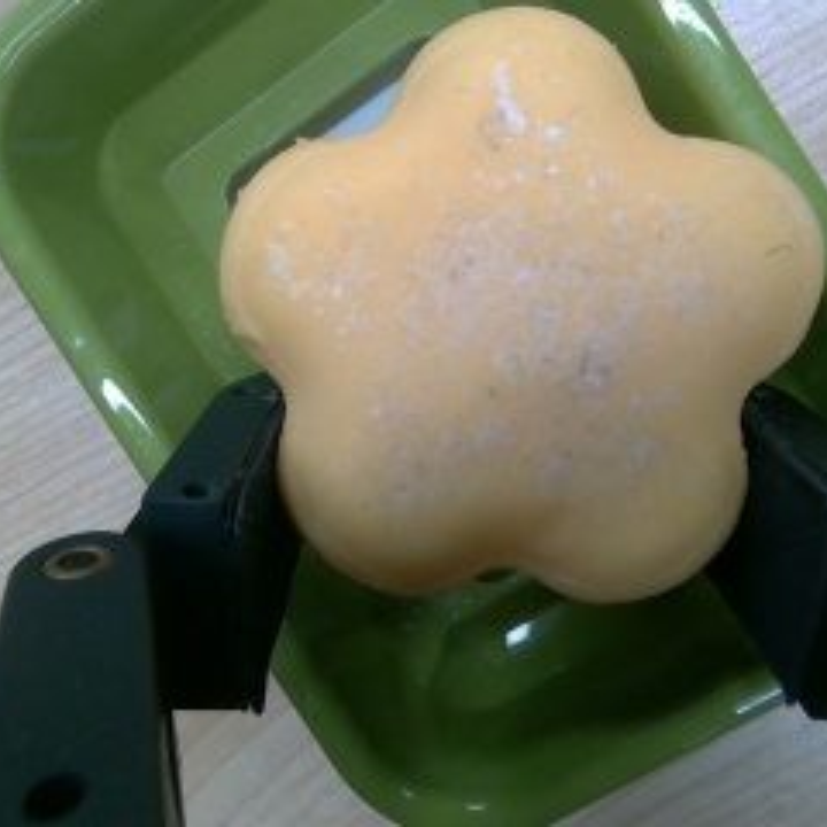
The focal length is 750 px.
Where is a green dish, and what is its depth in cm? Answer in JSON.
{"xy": [494, 697], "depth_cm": 12.3}
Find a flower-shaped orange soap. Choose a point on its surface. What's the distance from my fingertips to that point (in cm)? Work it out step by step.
Where the fingertips would meet: pixel (484, 463), depth ≈ 11.4 cm
Flower-shaped orange soap: pixel (525, 267), depth ≈ 7.1 cm
Ahead = object depth - fingertip depth = 7.1 - 11.4 = -4.3 cm
Right of the fingertips ≈ 0.0 cm
Down from the fingertips ≈ -2.1 cm
Straight-line distance = √(ahead² + right² + down²) = √((-4.3)² + 0.0² + (-2.1)²) = 4.8 cm
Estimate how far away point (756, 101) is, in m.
0.089
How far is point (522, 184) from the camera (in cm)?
7.2
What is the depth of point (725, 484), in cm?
7.8
